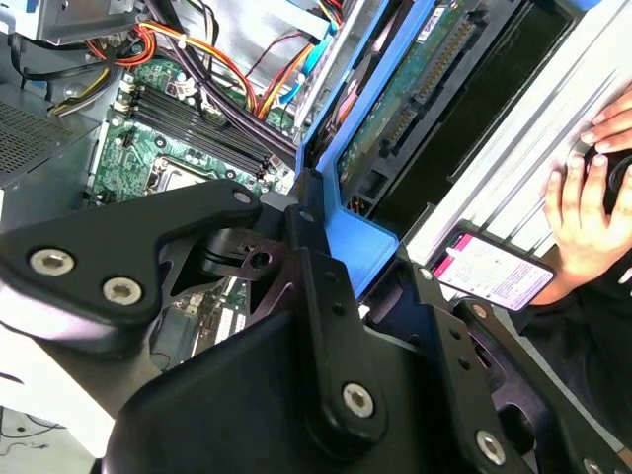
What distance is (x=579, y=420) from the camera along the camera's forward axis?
0.089 m

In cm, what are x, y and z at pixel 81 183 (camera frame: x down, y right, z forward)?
(-5.3, -24.1, 40.0)

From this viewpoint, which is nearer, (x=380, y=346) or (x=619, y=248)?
(x=380, y=346)

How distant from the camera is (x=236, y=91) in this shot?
0.366 metres

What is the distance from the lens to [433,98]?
0.120 m

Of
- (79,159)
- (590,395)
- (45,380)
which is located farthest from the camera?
(590,395)

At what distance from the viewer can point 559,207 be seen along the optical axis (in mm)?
434

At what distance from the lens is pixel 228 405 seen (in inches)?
2.41

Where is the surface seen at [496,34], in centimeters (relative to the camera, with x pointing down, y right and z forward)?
(-5.7, 5.1, 11.0)

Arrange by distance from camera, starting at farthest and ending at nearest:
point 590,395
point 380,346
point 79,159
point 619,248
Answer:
point 590,395 → point 619,248 → point 79,159 → point 380,346

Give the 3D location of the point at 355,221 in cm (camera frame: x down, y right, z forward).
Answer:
(-0.4, 1.3, 12.5)

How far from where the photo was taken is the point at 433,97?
0.393 ft

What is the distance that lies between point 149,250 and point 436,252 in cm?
44.1

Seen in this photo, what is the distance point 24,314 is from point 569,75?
0.467 m

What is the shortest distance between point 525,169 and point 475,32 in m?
0.371

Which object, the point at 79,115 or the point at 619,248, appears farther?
the point at 619,248

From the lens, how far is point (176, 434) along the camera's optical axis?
0.054 meters

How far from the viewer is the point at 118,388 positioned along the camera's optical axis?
2.49 inches

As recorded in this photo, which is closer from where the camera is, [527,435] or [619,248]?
[527,435]

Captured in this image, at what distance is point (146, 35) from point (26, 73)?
0.147 m

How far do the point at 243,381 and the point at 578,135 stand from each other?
472 mm

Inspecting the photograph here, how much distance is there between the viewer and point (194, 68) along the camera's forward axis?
29.1cm

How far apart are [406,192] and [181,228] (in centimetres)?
7.7
